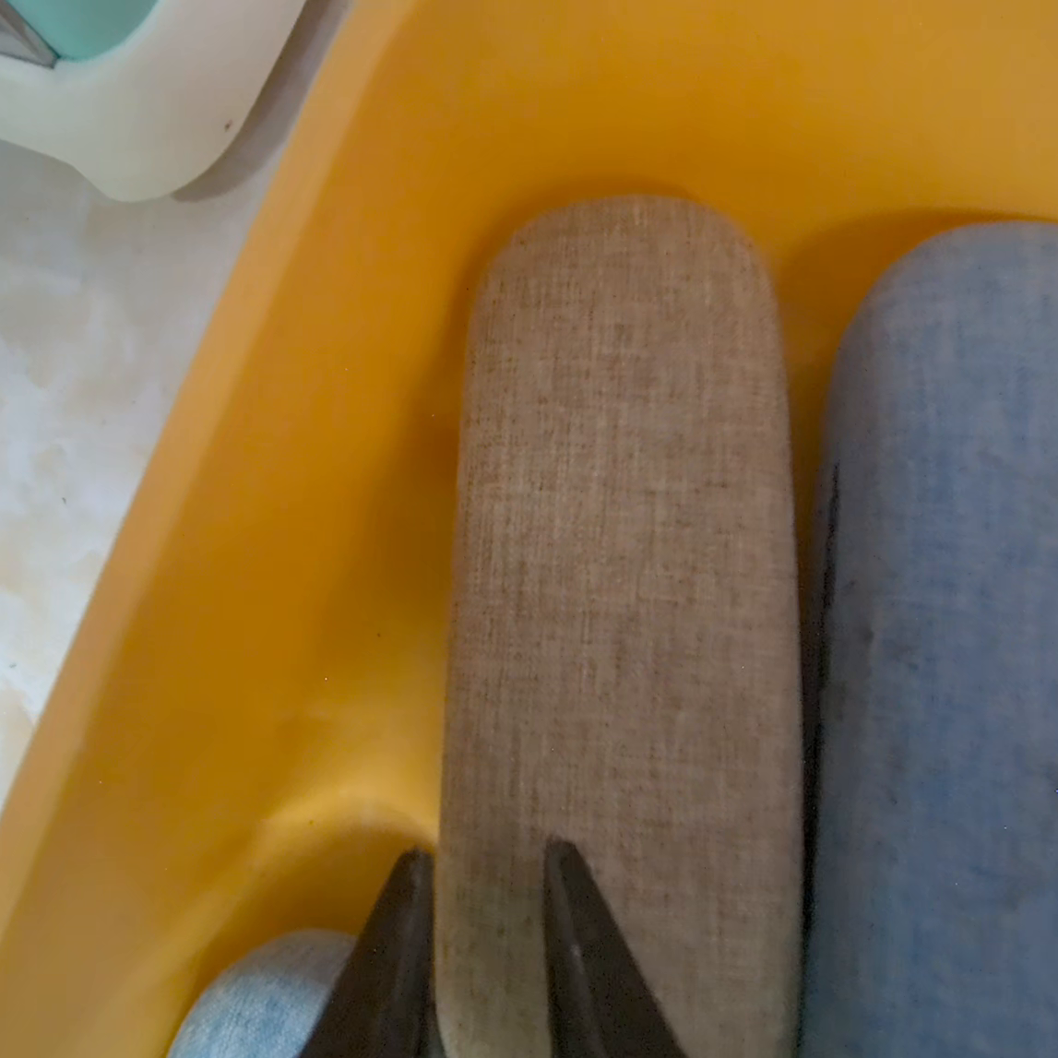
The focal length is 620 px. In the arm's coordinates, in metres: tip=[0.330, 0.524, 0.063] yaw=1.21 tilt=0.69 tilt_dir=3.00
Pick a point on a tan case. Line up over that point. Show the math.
Tan case: pixel (622, 574)
Where the gripper would land: (496, 895)
Offset right in the picture: about 0.020 m
Offset up in the picture: about 0.046 m
Picture right, in the arm's axes = (cos(yaw), sin(yaw)) = (cos(1.21), sin(1.21)) = (0.353, 0.936)
Picture up, in the arm's axes = (-sin(yaw), cos(yaw)) = (-0.936, 0.353)
Move = offset right * picture right + offset up * picture up = 0.020 * (0.353, 0.936) + 0.046 * (-0.936, 0.353) = (-0.036, 0.035) m
Goal = tip + move = (0.330, 0.524) + (-0.036, 0.035) = (0.294, 0.559) m
Length of the move = sqrt((-0.036)^2 + 0.035^2) = 0.050 m
Lined up before moving (within 0.02 m)? 0.050 >= 0.02, so no
